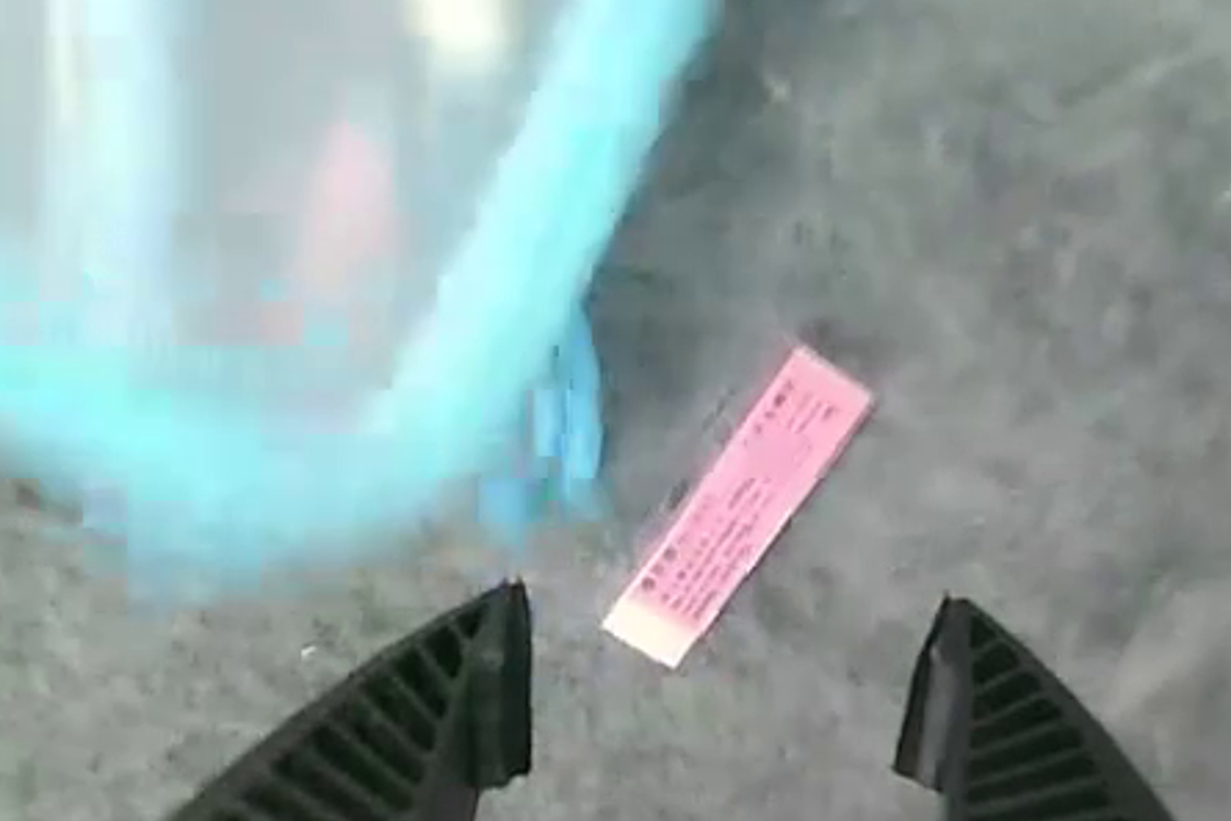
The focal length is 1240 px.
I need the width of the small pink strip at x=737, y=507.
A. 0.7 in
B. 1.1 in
A. 0.7 in
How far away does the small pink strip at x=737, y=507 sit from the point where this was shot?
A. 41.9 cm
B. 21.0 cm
B. 21.0 cm
